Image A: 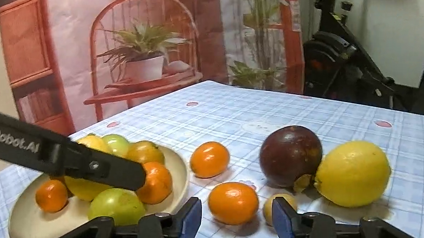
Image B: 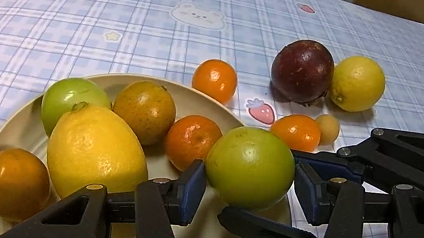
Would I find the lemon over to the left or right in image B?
Left
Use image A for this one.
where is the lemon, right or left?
Right
